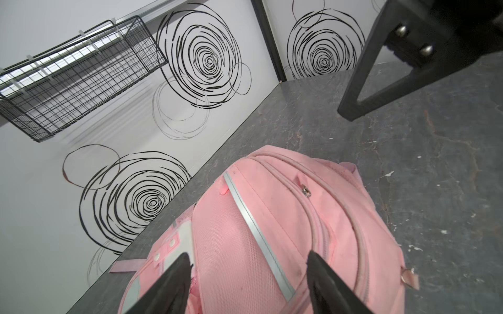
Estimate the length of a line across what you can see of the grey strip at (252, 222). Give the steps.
Real size ≈ 17.6 cm
Endpoints: (226, 171), (291, 297)
Size in the image = sqrt((291 - 226)^2 + (297 - 171)^2) = 142 px
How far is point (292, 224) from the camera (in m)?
0.183
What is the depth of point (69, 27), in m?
0.405
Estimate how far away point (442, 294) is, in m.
0.190
